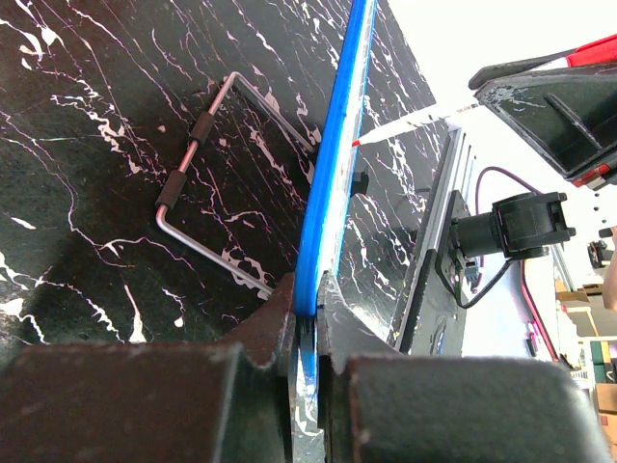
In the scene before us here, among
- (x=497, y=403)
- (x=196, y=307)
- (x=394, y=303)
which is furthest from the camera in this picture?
(x=394, y=303)

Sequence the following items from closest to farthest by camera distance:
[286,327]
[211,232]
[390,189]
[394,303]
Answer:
[286,327] → [211,232] → [394,303] → [390,189]

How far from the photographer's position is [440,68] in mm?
715

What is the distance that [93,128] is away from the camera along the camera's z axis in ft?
0.701

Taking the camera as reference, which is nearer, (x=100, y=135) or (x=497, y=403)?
(x=497, y=403)

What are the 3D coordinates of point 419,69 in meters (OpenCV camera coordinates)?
(0.197, -0.295, 0.668)

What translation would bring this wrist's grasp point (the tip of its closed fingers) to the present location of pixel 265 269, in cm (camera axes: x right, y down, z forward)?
(-3.2, 0.7, 13.8)

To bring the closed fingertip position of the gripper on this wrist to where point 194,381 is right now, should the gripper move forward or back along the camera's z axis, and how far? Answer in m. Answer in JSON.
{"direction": "back", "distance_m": 0.110}

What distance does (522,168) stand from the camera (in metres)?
0.827

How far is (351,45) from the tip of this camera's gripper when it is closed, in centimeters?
9.0

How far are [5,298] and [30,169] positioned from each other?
0.064m

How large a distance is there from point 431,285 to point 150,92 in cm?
38.8

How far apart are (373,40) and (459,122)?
34.3 centimetres

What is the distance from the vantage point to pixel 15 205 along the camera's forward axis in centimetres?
17.7

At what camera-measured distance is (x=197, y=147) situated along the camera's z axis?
0.260 meters

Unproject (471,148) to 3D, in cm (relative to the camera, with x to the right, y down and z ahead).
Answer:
(35.3, -19.0, 81.5)

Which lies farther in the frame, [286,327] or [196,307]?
[196,307]

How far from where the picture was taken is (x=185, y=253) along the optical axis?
24.0cm

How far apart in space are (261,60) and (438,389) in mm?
357

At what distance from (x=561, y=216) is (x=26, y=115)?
0.543 metres

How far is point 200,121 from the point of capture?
267mm

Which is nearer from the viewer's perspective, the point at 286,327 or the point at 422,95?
the point at 286,327

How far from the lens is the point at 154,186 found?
0.768 ft

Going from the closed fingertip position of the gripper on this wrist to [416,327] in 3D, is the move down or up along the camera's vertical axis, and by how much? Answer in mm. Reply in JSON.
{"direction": "down", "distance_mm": 87}

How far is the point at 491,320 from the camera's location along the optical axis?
65.6cm

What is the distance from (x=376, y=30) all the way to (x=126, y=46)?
0.426 m

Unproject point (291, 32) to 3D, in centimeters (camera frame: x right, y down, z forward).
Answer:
(-1.9, -21.0, 38.7)
